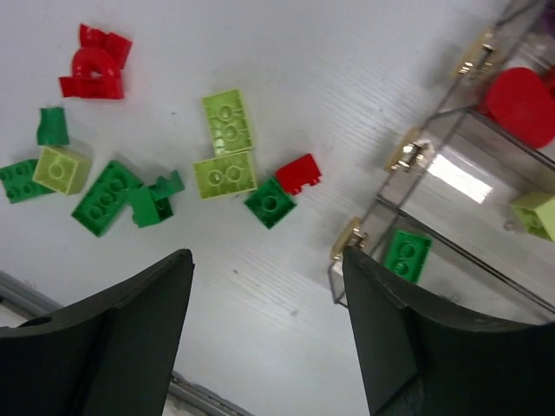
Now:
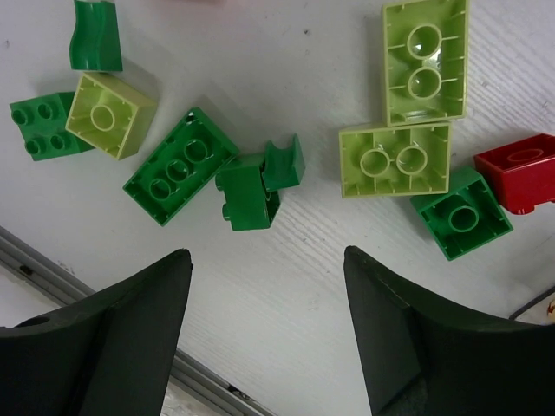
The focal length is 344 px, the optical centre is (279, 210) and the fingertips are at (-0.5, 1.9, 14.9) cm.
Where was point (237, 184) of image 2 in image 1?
[138, 198]
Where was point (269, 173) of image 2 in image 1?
[156, 190]
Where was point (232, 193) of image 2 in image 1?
[136, 205]
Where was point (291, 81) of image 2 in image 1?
[169, 140]
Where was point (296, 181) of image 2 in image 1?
[172, 192]
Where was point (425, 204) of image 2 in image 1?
[248, 198]
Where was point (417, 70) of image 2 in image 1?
[225, 126]
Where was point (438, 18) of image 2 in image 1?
[229, 101]
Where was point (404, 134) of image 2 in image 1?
[226, 160]
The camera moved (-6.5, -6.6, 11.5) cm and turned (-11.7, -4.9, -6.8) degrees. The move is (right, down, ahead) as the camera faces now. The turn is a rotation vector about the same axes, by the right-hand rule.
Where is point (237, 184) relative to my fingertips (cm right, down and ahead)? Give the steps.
In image 1: (138, 198)
Lens distortion: small
Without the rotation = (138, 198) rotated by (11.7, 4.9, 6.8) degrees = (174, 113)
Disparity in y = 113 - 184 = -71 px
Pixels from centre = 113 - 210 = -97 px
Depth = (focal length * move down - pixels from centre * move ahead) / disparity = (344 * (-6.6) - (-97) * 11.5) / (-71) = (-2270.4 - (-1115.5)) / (-71) = -1154.9 / (-71) = 16.3 cm
Right of the camera = (x - centre x) * depth / focal length = (237 - 279) * 16.3 / 344 = -2.0 cm
Down from the camera = (y - centre y) * depth / focal length = (184 - 210) * 16.3 / 344 = -1.2 cm
From the fingertips = (right, down, depth) - fingertips = (-2.0, -1.2, 16.3) - (-0.5, 1.9, 14.9) = (-1.5, -3.1, 1.4) cm
Would the fingertips close on that exact spot? no
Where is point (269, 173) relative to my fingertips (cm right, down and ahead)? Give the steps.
In image 1: (156, 190)
Lens distortion: small
Without the rotation = (156, 190) rotated by (11.7, 4.9, 6.8) degrees = (192, 106)
Disparity in x = 192 - 269 = -77 px
Pixels from centre = 192 - 279 = -87 px
Depth = (focal length * move right - pixels from centre * move ahead) / disparity = (344 * (-6.5) - (-87) * 11.5) / (-77) = (-2236 - (-1000.5)) / (-77) = -1235.5 / (-77) = 16.0 cm
Right of the camera = (x - centre x) * depth / focal length = (269 - 279) * 16.0 / 344 = -0.5 cm
Down from the camera = (y - centre y) * depth / focal length = (173 - 210) * 16.0 / 344 = -1.7 cm
From the fingertips = (right, down, depth) - fingertips = (-0.5, -1.7, 16.0) - (-0.5, 1.9, 14.9) = (0.0, -3.6, 1.1) cm
Would the fingertips close on that exact spot? no
